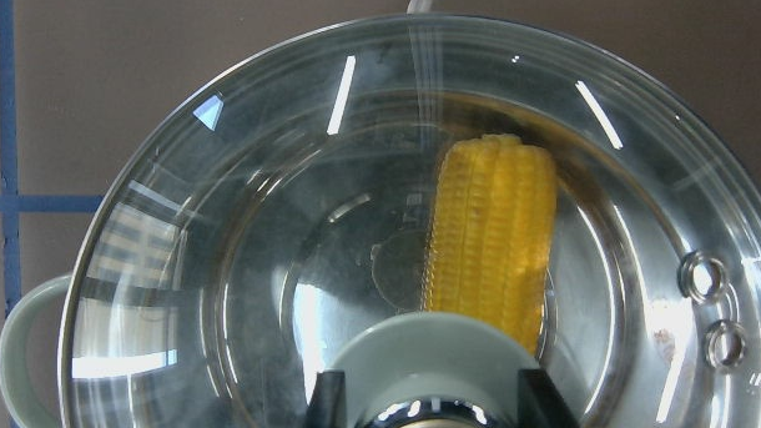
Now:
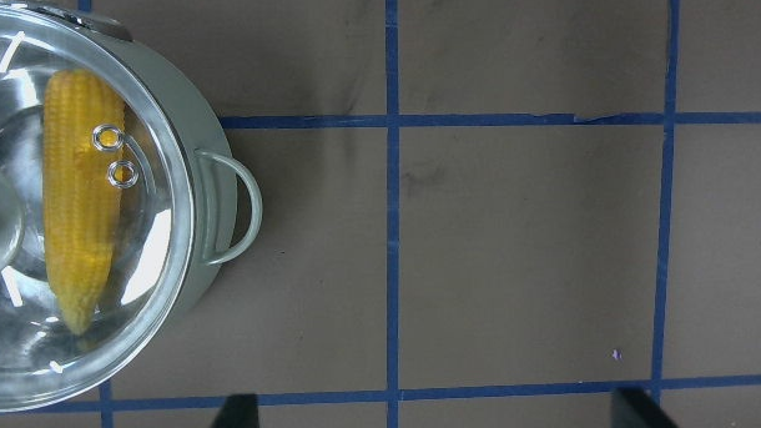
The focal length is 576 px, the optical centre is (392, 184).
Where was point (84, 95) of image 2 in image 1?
[530, 181]
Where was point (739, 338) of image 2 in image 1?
out of view
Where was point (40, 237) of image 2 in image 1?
hidden
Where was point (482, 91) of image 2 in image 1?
out of view
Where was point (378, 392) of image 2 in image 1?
out of view
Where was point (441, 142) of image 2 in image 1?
out of view
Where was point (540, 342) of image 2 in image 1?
out of view
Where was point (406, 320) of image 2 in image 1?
out of view
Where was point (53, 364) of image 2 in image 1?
out of view
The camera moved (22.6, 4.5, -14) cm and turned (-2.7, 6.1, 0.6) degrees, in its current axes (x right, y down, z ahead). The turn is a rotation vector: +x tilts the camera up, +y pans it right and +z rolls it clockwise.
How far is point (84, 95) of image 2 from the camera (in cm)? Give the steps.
Match in image 1: (530, 181)
Lens distortion: small
Corrected for the turn = (530, 181) rotated by (2.7, -6.1, -0.6) degrees = (466, 153)
Shift in x = 466 − 84 = 382 px
Pixels from centre = 466 − 392 = 74 px
Depth = (focal length × move right − pixels from centre × move ahead) ÷ shift = (576 × 22.6 − 74 × (-14)) ÷ 382 = (13017.6 − (-1036)) ÷ 382 = 14053.6 ÷ 382 = 36.8 cm
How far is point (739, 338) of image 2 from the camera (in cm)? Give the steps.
Match in image 1: out of view, so can't triangulate
Estimated depth ≈ 51.7 cm
